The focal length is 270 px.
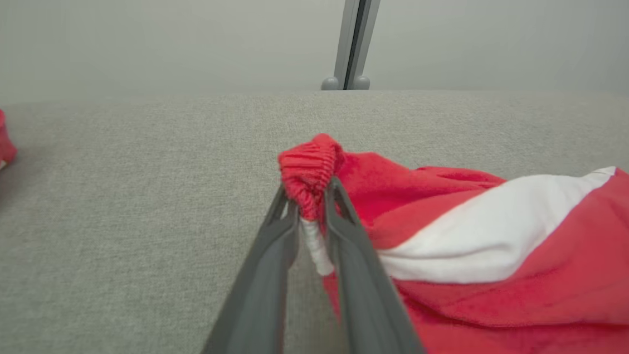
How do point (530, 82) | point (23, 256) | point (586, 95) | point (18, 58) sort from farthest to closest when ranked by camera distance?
point (530, 82) > point (18, 58) > point (586, 95) > point (23, 256)

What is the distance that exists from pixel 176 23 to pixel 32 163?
37.7 centimetres

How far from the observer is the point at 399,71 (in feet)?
2.05

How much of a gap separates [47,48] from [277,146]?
20.91 inches

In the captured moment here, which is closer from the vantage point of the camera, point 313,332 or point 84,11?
point 313,332

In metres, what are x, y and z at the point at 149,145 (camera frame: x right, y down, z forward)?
(-0.132, -0.025, 0.216)

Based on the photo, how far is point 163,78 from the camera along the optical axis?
52.8cm

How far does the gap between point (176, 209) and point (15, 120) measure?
20.2cm

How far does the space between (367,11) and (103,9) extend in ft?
1.53

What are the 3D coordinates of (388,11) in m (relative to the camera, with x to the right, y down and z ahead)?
(0.148, -0.331, 0.523)

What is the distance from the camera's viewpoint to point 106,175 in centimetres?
18.9

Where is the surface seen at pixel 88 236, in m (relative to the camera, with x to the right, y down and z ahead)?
(-0.131, 0.034, 0.157)

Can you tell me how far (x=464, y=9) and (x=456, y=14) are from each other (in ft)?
0.06

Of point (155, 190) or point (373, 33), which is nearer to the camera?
point (155, 190)

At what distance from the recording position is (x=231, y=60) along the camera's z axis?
0.53 metres

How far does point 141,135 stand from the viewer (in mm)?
225

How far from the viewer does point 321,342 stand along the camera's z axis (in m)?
0.13

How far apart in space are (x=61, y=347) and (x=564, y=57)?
1.02 metres

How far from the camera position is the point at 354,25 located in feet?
1.75

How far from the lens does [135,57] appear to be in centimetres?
49.0

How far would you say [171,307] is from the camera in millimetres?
134

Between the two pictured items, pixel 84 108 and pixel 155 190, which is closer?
pixel 155 190

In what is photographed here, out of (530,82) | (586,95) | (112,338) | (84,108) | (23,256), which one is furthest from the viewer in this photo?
(530,82)
